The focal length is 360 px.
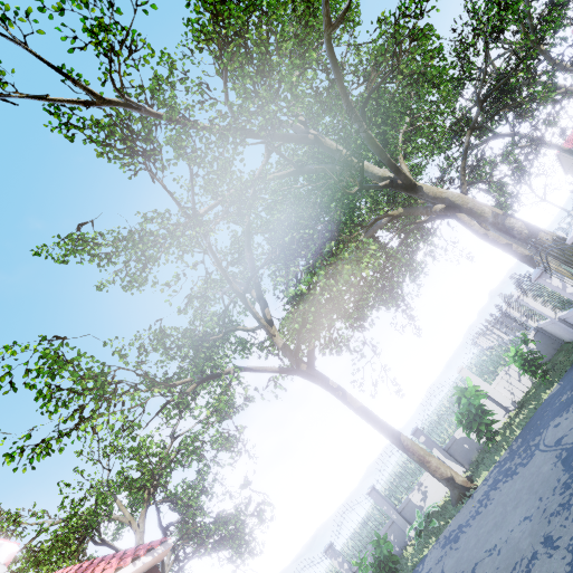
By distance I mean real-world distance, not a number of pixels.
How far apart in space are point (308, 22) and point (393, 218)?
8414 millimetres

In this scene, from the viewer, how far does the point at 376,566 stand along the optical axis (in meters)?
12.6

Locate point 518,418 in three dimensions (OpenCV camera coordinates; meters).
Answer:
(8.24, 4.64, 12.22)

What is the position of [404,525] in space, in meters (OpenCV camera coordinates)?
(4.95, 9.91, 14.65)

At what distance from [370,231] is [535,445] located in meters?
8.39

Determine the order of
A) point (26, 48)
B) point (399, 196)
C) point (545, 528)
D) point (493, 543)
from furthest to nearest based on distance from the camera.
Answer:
1. point (399, 196)
2. point (26, 48)
3. point (493, 543)
4. point (545, 528)

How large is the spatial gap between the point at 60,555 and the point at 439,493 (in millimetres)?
16349

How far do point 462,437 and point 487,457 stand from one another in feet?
5.07

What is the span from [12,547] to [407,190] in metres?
14.9

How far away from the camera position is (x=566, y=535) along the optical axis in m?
5.54

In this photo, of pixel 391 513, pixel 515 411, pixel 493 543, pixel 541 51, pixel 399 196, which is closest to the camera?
pixel 493 543

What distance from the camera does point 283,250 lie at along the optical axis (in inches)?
654

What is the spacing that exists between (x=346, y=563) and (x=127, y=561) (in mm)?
9826

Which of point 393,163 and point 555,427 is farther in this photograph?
point 393,163

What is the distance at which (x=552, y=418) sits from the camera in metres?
9.60

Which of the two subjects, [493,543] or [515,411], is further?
[515,411]

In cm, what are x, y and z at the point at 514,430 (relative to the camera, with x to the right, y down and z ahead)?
(809, 508, 1224)

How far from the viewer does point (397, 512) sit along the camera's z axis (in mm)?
14892

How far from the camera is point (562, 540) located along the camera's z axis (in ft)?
18.3

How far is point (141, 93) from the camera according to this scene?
1164 cm

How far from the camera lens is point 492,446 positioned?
13.3 m

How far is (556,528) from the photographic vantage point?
592cm

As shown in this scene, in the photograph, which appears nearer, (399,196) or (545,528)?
(545,528)
